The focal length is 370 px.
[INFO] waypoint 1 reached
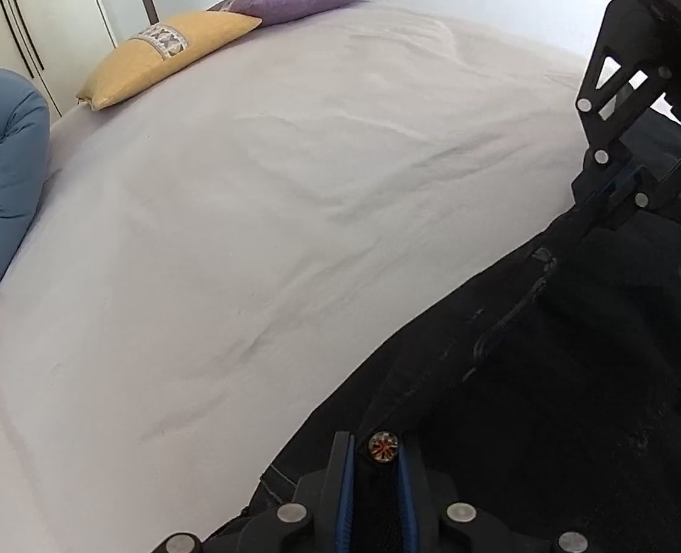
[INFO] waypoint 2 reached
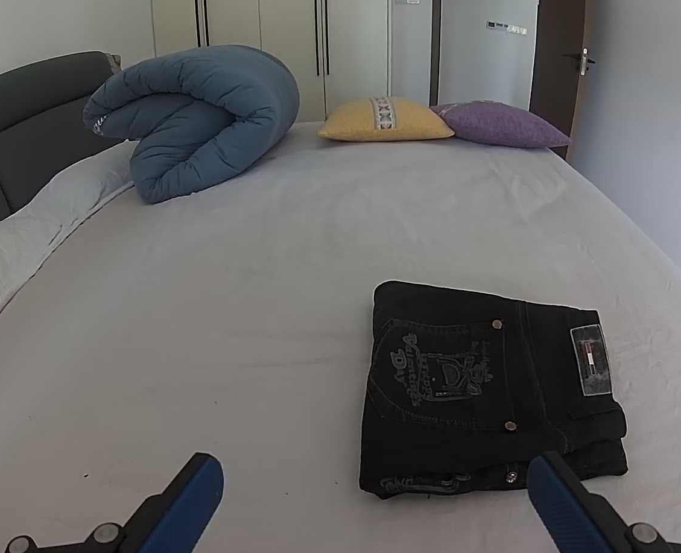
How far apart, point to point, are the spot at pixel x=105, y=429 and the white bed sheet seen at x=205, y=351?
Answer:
0.157m
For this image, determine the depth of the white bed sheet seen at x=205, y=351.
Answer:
0.419m
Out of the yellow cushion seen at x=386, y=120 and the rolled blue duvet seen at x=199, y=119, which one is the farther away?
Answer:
the yellow cushion
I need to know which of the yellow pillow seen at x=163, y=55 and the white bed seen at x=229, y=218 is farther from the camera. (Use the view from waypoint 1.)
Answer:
the yellow pillow
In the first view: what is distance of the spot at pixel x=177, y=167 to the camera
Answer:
0.454m
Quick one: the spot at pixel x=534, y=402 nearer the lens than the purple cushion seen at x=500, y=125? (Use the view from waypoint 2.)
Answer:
yes
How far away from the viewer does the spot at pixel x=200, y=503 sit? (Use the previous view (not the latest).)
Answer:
0.206m
